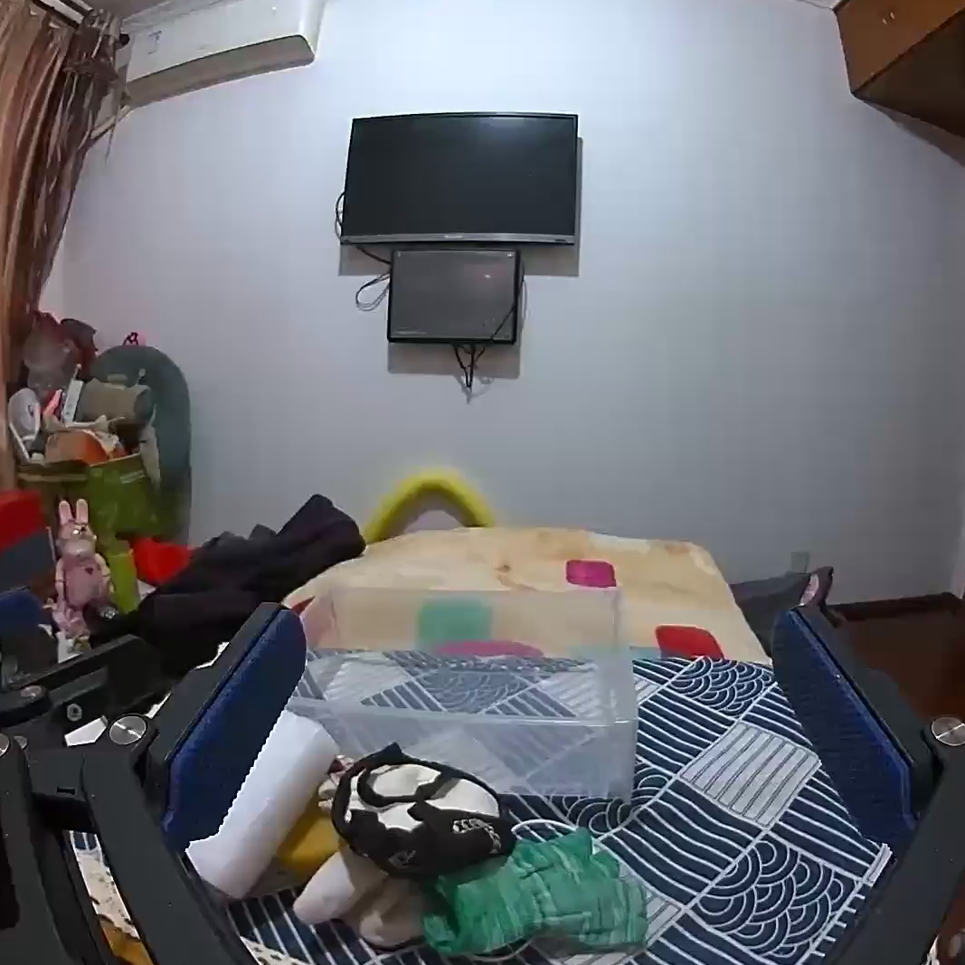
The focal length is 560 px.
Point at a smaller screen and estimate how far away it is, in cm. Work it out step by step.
Position in the image: (454, 297)
Edge pixels: (453, 343), (454, 249)
Apparent span = sqrt((454 - 453)^2 + (343 - 249)^2) = 94 px
Actual span ≈ 28.1 cm
Depth = focal length * actual span / apparent span = 560 * 28.1 / 94 = 167.4 cm
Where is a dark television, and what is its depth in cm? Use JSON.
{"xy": [461, 179], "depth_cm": 152.6}
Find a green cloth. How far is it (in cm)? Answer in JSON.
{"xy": [552, 907], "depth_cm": 19.5}
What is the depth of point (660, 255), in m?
1.636
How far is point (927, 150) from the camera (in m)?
1.551
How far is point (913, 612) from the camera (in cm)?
186.9
